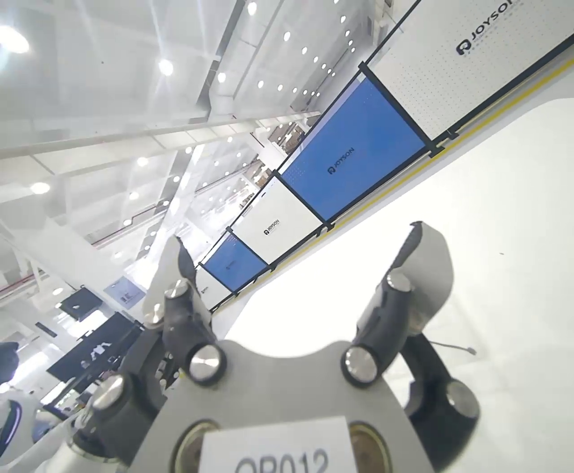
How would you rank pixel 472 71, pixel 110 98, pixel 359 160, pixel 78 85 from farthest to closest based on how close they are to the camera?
pixel 110 98 → pixel 78 85 → pixel 359 160 → pixel 472 71

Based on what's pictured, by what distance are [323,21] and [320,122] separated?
25.684 ft

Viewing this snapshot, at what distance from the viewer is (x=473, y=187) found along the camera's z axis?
31.3 centimetres

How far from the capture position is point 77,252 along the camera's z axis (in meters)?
4.372

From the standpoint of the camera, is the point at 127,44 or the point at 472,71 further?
the point at 127,44

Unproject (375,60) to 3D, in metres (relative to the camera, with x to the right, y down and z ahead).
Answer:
(0.701, -1.372, 1.665)

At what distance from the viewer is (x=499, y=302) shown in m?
0.183

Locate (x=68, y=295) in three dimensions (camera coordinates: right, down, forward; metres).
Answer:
(-4.918, 1.533, 4.391)

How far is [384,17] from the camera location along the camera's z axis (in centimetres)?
647.7

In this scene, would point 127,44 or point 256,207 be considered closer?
point 256,207

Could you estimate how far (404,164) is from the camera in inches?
80.98

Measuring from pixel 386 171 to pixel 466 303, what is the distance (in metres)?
2.217

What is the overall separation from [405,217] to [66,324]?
7.145 meters

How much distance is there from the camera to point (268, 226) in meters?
2.941

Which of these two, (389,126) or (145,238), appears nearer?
(389,126)

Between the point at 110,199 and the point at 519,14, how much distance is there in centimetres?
741.2

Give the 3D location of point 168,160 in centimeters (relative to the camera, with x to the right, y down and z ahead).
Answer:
(-354.9, -194.6, 586.5)

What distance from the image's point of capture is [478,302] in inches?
7.74

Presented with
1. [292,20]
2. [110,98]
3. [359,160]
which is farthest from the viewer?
[292,20]

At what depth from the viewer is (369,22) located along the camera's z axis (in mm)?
6971

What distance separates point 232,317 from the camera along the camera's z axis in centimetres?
305.7

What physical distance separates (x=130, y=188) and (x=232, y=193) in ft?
11.073

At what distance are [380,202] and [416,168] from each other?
17.79 inches
